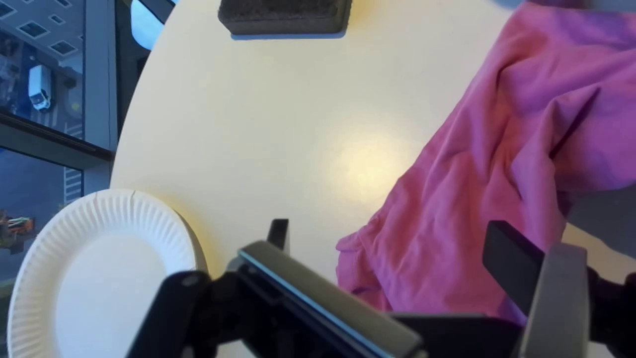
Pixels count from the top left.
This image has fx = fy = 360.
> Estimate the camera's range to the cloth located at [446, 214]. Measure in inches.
9.5 in
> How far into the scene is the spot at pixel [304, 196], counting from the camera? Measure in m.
0.321 m
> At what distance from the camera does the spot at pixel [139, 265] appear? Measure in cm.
35.2 cm
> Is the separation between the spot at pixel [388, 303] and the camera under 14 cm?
No
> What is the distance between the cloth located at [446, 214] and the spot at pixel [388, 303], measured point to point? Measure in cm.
7.9 cm
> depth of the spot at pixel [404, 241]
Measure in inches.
10.2 in
